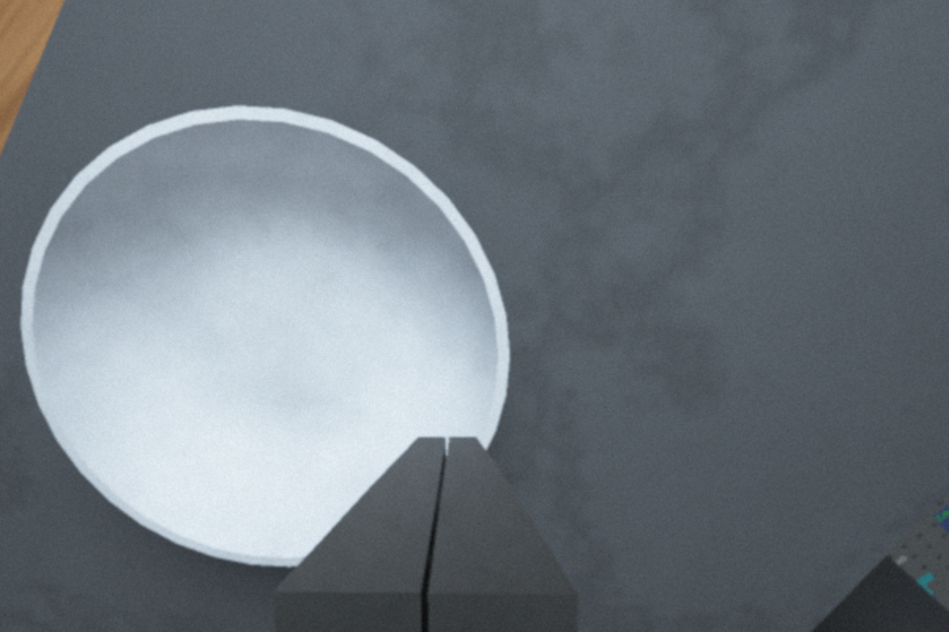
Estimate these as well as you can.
Checking the bowl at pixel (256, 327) against the spot at pixel (456, 361), the one nearer my gripper is the spot at pixel (456, 361).
Depth aside, aligning with the spot at pixel (705, 30) needs a move of 7.4 cm right and 11.7 cm up.
In this image, the depth of the spot at pixel (705, 30) is roughly 15.9 cm.
